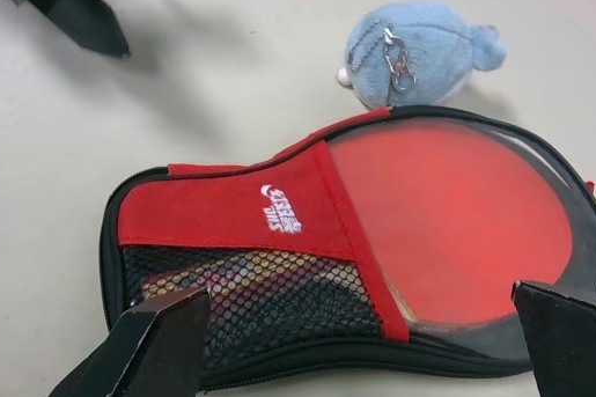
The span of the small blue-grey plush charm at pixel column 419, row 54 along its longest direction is 9.0cm.
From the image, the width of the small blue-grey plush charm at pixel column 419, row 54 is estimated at 5.8cm.
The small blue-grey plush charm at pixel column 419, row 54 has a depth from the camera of 24.9cm.
